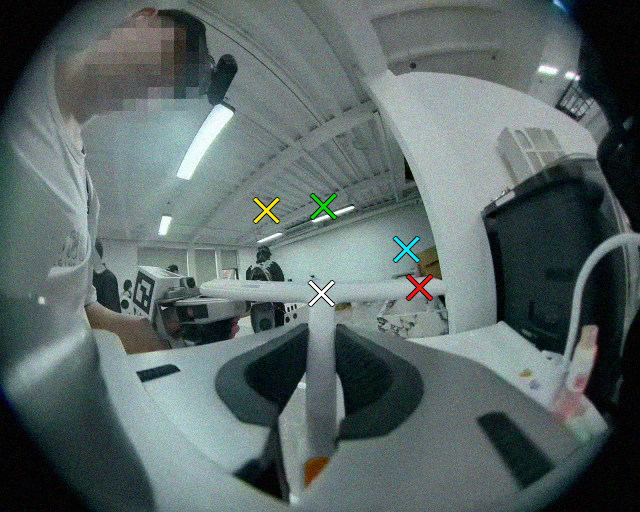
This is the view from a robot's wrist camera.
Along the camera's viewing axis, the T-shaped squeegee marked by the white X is 0.11 metres out.
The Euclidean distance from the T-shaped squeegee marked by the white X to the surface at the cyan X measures 4.33 metres.
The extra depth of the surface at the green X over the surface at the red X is 3.35 metres.
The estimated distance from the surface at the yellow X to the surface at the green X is 1.38 metres.
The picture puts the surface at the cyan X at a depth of 3.78 metres.
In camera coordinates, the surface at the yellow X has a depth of 3.50 metres.
